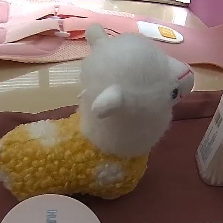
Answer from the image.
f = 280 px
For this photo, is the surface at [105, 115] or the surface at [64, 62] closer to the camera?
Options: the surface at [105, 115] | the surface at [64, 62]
the surface at [105, 115]
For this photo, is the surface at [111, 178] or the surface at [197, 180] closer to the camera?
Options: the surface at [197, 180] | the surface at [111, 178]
the surface at [111, 178]
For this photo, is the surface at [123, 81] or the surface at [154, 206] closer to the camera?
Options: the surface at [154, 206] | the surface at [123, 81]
the surface at [123, 81]
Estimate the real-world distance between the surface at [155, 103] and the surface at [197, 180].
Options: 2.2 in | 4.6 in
4.6 in
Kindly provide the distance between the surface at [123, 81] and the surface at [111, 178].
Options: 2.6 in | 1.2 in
2.6 in
